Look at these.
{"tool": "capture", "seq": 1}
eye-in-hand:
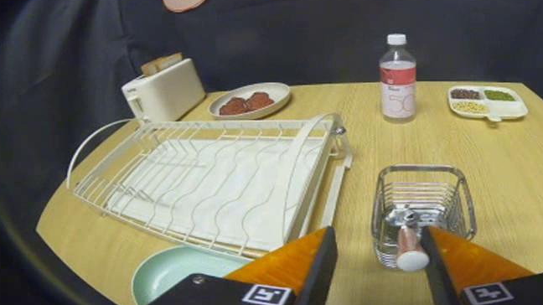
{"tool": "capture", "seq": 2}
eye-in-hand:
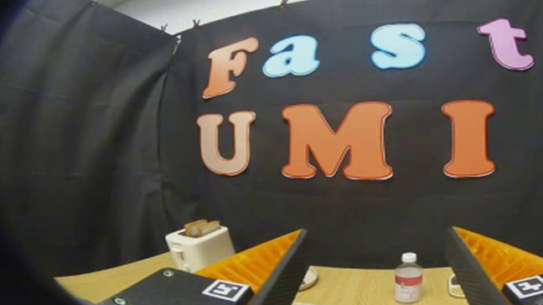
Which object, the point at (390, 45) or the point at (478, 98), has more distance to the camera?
point at (390, 45)
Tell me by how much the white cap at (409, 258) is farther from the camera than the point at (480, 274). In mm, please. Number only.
388
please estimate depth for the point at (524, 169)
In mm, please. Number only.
364
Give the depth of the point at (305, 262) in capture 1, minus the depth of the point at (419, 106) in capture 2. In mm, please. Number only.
-461
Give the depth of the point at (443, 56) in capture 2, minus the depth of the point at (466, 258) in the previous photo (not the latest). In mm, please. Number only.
447
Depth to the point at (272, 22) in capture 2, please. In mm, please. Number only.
871
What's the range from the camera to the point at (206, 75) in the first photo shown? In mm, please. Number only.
833
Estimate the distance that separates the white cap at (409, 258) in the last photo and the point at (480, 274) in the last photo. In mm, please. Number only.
510
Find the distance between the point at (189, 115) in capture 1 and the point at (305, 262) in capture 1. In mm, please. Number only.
658
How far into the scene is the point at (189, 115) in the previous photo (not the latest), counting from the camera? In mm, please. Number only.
678
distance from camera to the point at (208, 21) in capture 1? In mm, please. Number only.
712
